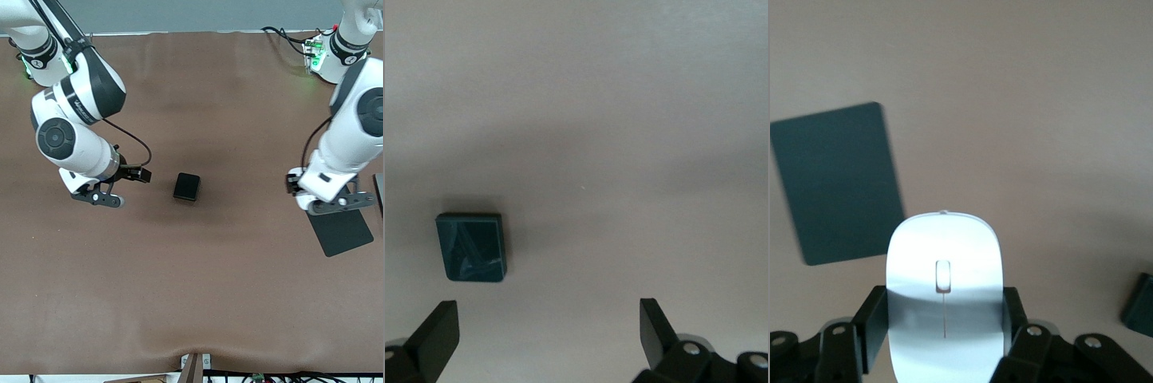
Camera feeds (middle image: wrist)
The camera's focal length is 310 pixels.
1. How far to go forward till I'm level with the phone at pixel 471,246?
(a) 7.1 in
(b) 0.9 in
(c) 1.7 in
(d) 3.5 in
(a) 7.1 in
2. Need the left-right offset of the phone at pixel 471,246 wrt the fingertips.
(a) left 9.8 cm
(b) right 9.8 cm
(a) left 9.8 cm
